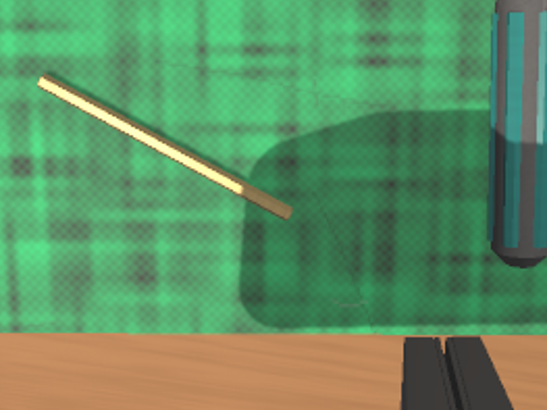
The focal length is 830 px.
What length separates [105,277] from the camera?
0.176m

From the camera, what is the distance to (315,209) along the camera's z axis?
0.171 m

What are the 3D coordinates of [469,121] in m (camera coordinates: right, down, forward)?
(0.040, -0.017, 0.166)

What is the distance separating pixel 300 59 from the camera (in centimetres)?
16.4

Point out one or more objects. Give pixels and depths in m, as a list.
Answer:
- screwdriver (527, 78): 0.152 m

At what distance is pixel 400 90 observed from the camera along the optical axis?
165mm

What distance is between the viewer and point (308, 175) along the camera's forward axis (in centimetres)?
17.0

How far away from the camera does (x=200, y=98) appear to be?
0.167m

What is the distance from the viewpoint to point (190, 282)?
175mm

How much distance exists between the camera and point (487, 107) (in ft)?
0.544
